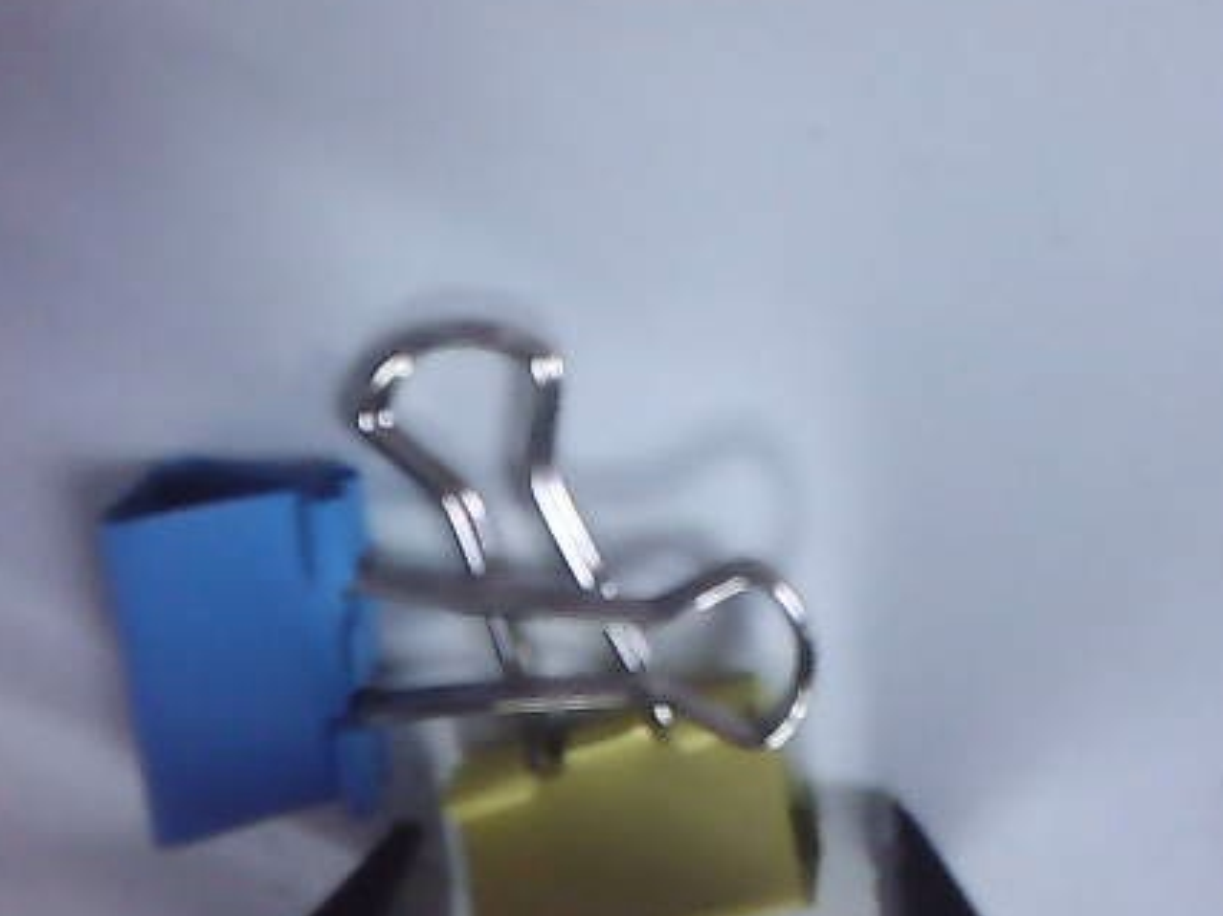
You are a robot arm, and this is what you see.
Would the yellow clip @ (633, 860) have to move rightward in the image to sit directly above or below the blue clip @ (231, 644)? Answer: no
Turn the image a quarter turn anticlockwise: which of the blue clip @ (231, 644) or the yellow clip @ (633, 860) is then nearer the left-hand edge? Answer: the blue clip
If a spotlight sweeping sideways lit the blue clip @ (231, 644) first and then the yellow clip @ (633, 860), which way was it moving, left or right? Answer: right
